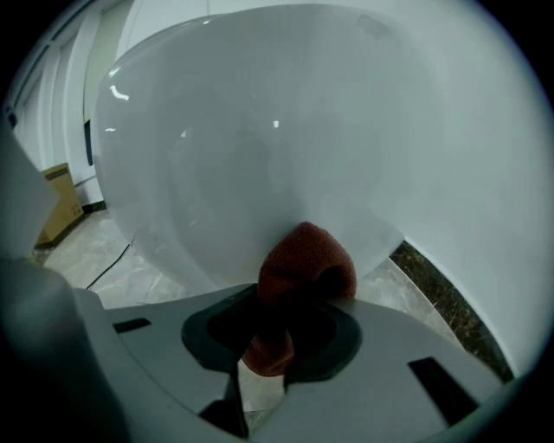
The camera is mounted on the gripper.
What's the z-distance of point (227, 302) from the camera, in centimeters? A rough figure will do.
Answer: roughly 7 cm
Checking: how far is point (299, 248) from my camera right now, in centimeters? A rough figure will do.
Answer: roughly 9 cm
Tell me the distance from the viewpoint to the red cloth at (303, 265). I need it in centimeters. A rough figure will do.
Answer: roughly 8 cm
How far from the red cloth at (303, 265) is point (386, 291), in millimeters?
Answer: roughly 398 mm
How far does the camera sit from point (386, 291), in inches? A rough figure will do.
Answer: roughly 11 in
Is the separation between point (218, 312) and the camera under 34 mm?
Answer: no
